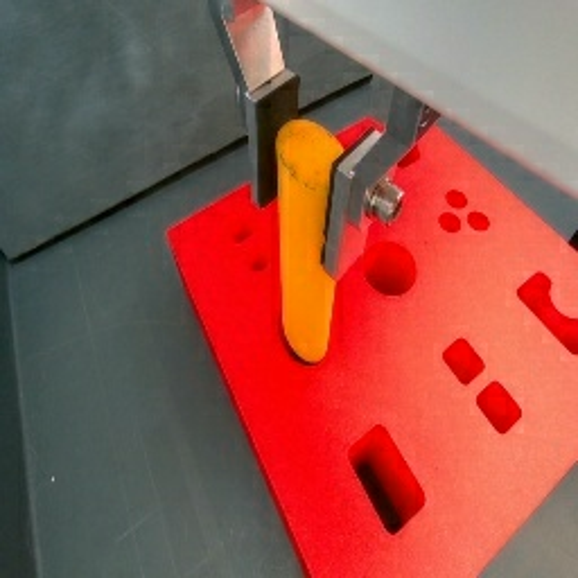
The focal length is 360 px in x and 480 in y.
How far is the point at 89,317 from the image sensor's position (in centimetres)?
28.7

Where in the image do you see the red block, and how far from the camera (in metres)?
(249, 407), 0.195 metres

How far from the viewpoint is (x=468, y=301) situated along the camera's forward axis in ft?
0.721

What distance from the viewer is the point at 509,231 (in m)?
0.244

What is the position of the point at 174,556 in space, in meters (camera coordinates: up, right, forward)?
(-0.118, -0.064, 0.208)

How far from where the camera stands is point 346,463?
180mm

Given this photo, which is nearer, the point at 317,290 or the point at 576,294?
the point at 317,290

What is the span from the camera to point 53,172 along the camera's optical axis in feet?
1.033

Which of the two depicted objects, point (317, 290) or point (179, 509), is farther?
point (179, 509)

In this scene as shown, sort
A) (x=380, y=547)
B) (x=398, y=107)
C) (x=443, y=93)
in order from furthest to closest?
(x=380, y=547) → (x=398, y=107) → (x=443, y=93)

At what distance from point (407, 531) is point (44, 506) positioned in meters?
0.219

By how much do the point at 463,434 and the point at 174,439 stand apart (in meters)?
0.178

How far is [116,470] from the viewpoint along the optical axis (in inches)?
9.12

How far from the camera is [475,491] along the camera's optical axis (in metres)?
0.171

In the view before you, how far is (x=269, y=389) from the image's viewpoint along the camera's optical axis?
0.654ft

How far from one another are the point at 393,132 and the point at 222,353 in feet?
0.458

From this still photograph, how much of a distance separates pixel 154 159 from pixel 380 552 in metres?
0.312

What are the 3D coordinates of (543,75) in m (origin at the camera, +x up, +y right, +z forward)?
(0.026, 0.041, 0.055)

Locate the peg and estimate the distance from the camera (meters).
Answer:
(305,263), 0.152 meters
